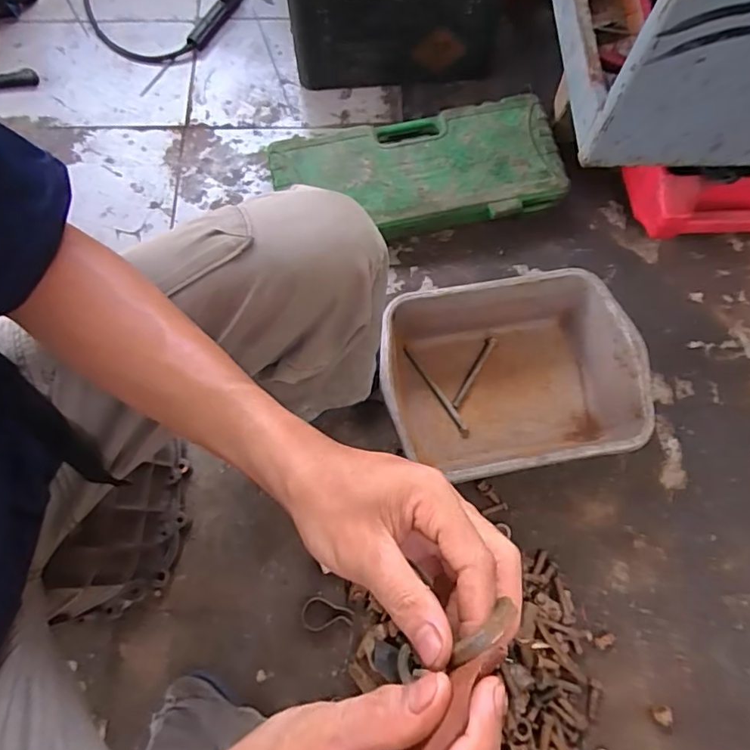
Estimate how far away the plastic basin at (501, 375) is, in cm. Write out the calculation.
Endpoints: (383, 396), (646, 352)
Physical size ~ 39.1 cm
Size in the image = sqrt((646 - 383)**2 + (396 - 352)**2) = 267 px
Focal length ~ 530 px
Distance from the camera = focal length * physical size / size in the image = 530 * 39.1 / 267 = 77.6 cm
